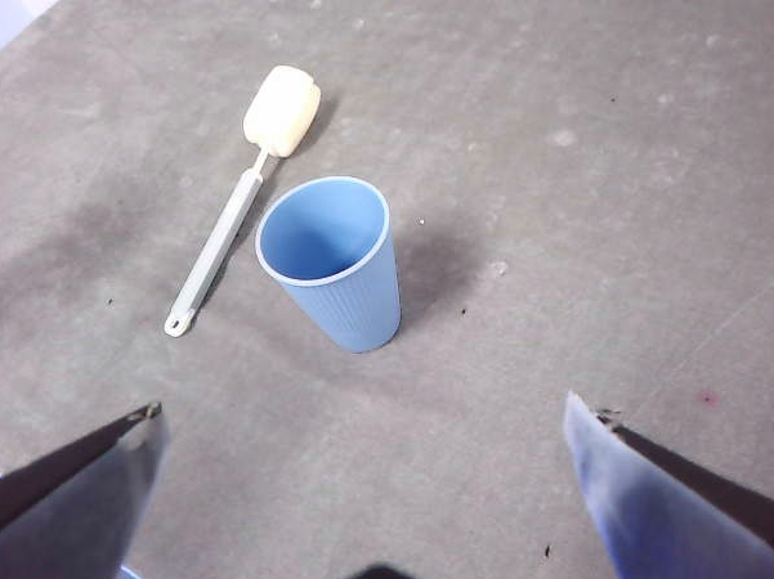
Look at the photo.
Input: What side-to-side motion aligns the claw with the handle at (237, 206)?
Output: I'd say 116 millimetres left.
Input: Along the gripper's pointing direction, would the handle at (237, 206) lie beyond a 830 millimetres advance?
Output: No.
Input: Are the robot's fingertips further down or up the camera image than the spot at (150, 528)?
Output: The robot's fingertips are further up in the camera image.
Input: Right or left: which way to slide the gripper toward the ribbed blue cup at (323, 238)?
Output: Confirmed: left.
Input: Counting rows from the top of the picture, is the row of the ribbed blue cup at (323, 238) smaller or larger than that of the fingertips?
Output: The row number is smaller for the ribbed blue cup at (323, 238).
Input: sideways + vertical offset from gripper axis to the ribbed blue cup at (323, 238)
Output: Move the gripper 32 millimetres left and 26 millimetres down.
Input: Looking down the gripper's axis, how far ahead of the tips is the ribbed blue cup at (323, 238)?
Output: Approximately 267 millimetres.
